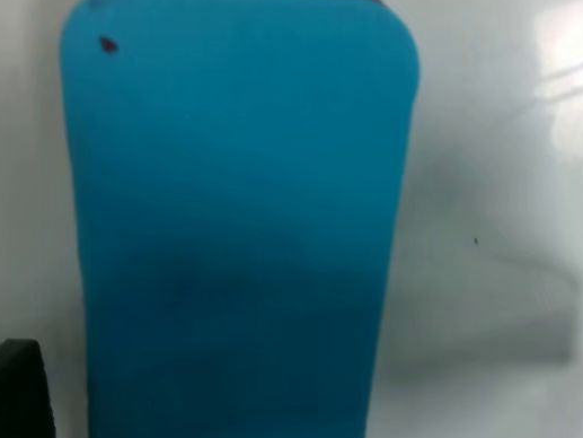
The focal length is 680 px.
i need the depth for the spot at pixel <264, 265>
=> 4.3 inches
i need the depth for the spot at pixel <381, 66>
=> 3.9 inches
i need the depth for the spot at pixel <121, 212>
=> 4.2 inches
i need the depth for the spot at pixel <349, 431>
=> 4.8 inches
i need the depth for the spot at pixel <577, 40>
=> 4.2 inches
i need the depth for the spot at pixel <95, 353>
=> 4.5 inches
